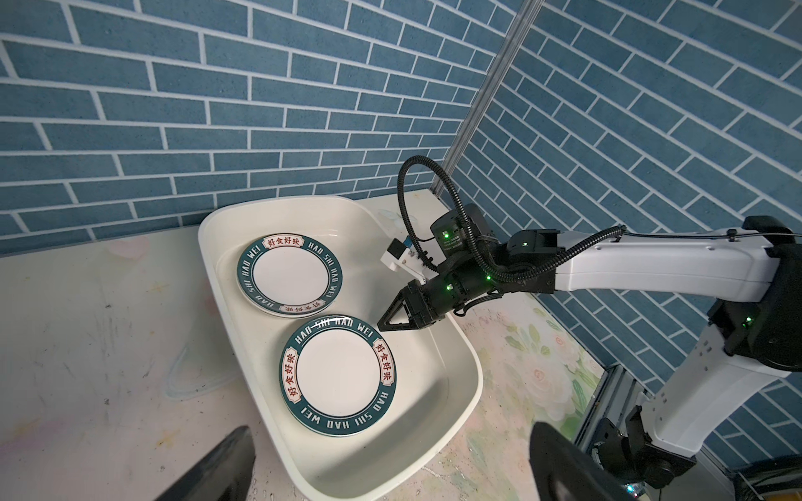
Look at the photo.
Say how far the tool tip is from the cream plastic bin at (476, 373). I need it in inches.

It's 15.5 inches.

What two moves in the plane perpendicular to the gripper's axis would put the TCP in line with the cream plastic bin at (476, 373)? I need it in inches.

You'd move 5.6 inches right and 9.7 inches down.

